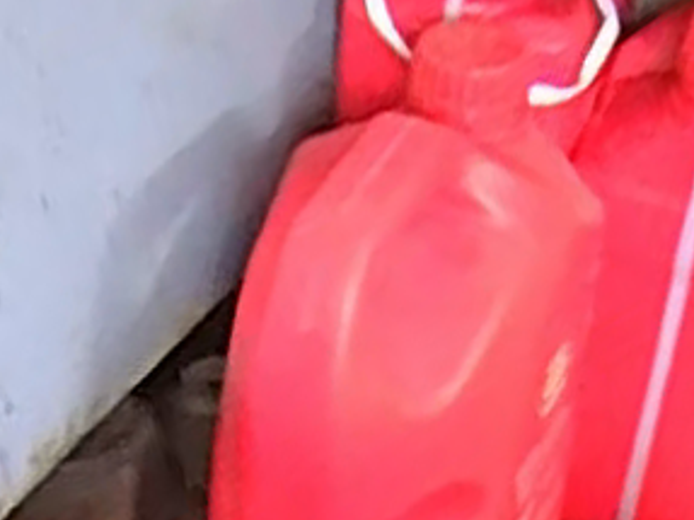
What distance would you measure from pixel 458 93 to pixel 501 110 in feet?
0.08

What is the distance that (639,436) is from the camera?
29.21 inches

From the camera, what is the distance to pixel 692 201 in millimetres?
670

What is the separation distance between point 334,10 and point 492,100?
106 mm

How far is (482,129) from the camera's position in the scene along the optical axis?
63.7 centimetres

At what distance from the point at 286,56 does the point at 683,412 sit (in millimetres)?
224

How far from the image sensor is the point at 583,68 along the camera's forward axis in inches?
26.67

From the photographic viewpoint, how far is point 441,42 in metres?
0.64

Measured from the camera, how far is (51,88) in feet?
1.74

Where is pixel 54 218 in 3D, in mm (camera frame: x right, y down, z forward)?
(-94, -13, 551)

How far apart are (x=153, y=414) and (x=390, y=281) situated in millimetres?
191

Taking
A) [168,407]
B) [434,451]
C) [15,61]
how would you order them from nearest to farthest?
[15,61], [434,451], [168,407]

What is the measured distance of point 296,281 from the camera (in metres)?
0.54

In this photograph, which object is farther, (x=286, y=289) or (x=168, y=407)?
(x=168, y=407)

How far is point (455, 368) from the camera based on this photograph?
574 mm

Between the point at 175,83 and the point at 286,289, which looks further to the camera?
the point at 175,83

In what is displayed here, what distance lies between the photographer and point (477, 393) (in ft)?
1.91

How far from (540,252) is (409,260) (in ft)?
0.23

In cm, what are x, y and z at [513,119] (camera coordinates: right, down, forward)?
(6.2, -5.2, 64.8)

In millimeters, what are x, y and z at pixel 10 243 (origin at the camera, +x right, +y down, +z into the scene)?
(-104, -5, 530)

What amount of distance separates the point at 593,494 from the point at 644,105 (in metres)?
0.18

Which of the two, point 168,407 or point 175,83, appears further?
point 168,407

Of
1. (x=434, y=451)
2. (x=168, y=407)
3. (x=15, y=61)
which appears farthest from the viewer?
(x=168, y=407)
